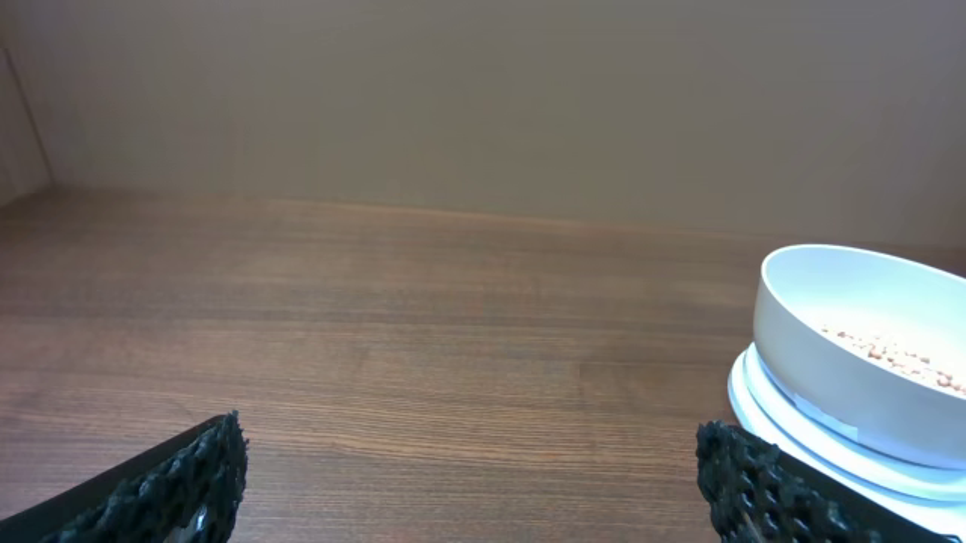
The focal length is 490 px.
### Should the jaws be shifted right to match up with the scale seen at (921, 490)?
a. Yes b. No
a.

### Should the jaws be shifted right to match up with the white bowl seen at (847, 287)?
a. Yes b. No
a.

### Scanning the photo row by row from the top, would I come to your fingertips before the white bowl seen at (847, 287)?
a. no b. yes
a.

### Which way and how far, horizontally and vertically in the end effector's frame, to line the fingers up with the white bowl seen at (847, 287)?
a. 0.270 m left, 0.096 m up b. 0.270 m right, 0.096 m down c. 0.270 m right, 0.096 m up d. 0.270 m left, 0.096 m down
b.

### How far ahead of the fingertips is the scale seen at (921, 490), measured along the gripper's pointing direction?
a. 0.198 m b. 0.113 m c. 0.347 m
b.

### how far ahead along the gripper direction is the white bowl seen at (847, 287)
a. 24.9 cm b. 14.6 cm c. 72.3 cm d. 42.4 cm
a.

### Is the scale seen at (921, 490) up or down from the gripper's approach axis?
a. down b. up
a.

